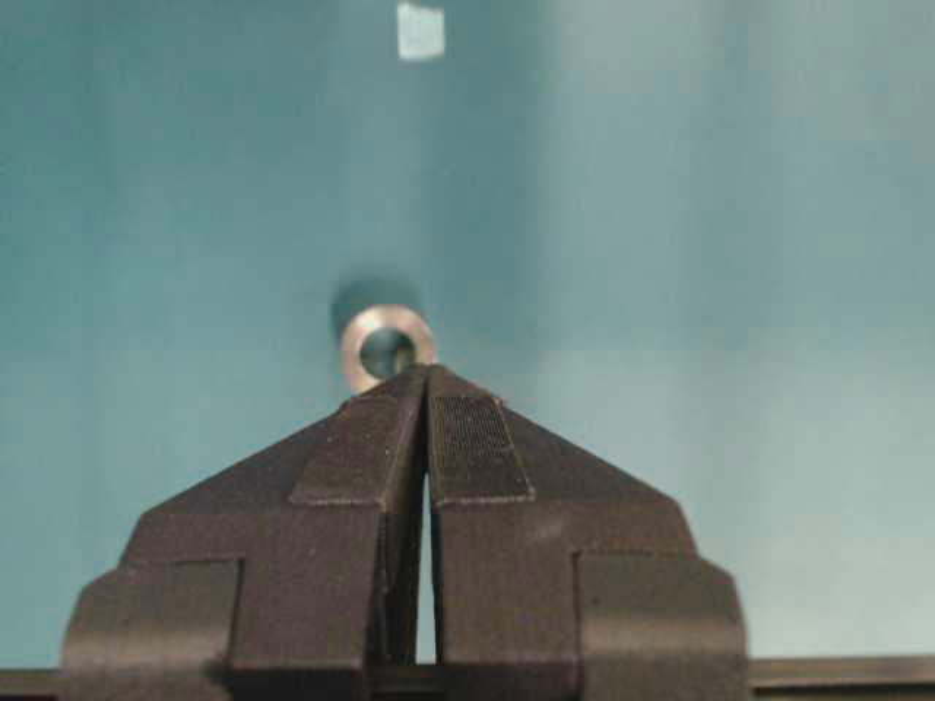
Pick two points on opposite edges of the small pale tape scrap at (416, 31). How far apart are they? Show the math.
Real size ~ 1.2 cm
Edge pixels: (396, 31), (446, 31)
Size in pixels = 446 - 396 = 50 px
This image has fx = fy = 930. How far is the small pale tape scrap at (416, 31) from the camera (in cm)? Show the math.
Depth = focal length * real size / size in pixels = 930 * 1.2 / 50 = 22.3 cm
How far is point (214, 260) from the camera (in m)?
0.229
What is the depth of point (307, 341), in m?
0.233
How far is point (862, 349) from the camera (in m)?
0.235
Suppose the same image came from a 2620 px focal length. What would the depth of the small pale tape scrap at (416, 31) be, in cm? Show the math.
Depth = focal length * real size / size in pixels = 2620 * 1.2 / 50 = 62.9 cm
